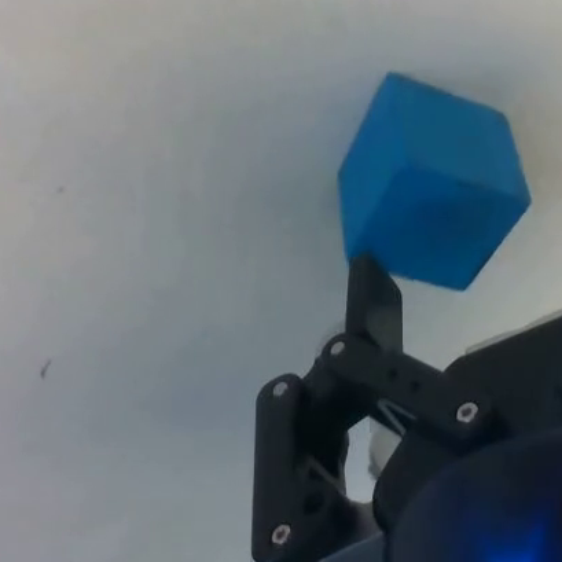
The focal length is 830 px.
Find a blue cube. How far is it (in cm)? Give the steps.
Location: (434, 199)
Endpoints: (401, 277), (466, 98)
Size in pixels = sqrt((466 - 401)^2 + (277 - 98)^2) = 190 px
Actual size: about 6.7 cm
Depth = focal length * actual size / size in pixels = 830 * 6.7 / 190 = 29.3 cm
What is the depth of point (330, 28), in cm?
28.0
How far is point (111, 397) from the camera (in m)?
0.42
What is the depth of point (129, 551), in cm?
55.3
